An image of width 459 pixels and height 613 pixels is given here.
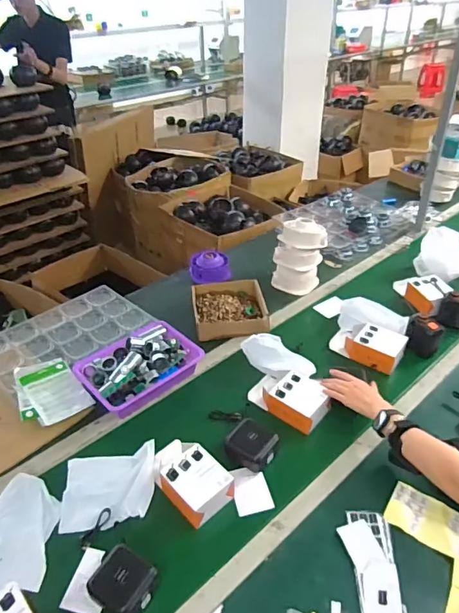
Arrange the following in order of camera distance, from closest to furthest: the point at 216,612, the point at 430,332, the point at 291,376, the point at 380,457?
the point at 216,612
the point at 380,457
the point at 291,376
the point at 430,332

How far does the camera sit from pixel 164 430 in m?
1.03

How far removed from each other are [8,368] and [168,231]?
122.5 centimetres

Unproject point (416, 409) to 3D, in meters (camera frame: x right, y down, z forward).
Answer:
(0.448, 0.246, 1.071)

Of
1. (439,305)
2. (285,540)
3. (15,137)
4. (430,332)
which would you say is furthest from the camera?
(15,137)

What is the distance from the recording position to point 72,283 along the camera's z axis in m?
2.22

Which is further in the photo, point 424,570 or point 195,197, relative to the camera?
point 195,197

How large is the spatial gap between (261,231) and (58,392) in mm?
1175

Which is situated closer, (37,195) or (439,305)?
(439,305)

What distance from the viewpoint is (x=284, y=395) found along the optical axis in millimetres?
1046

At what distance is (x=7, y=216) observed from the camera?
2412 mm

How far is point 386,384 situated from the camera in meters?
1.15

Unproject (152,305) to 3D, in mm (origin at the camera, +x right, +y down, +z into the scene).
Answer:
(-246, -2, 1432)

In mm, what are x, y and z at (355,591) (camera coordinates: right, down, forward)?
(210, 475, 746)

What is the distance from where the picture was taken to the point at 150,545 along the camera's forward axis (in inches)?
31.95

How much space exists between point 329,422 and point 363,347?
0.25 metres

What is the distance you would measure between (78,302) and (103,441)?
0.57 m

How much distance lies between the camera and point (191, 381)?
1.17 metres

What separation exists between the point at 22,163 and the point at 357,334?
204.6 cm

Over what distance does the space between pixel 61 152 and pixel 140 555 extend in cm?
234.8

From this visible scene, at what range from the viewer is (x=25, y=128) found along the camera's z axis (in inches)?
94.45

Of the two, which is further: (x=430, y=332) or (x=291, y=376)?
(x=430, y=332)

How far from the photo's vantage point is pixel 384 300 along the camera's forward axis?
1.45 meters
